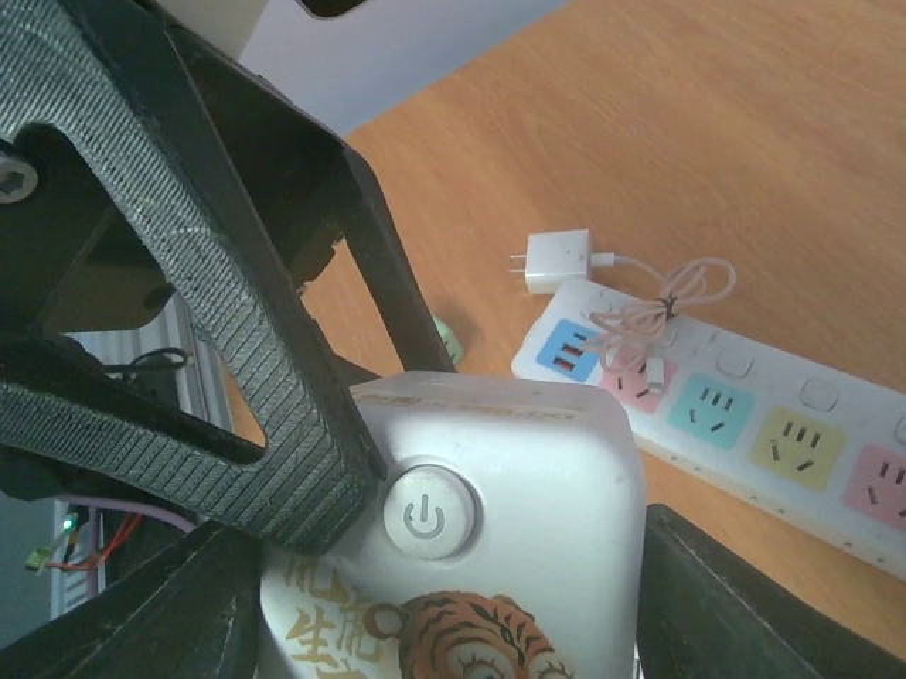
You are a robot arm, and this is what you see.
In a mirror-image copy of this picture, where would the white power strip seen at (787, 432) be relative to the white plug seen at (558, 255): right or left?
left
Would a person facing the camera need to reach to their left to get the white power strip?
yes
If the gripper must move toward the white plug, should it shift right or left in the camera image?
right
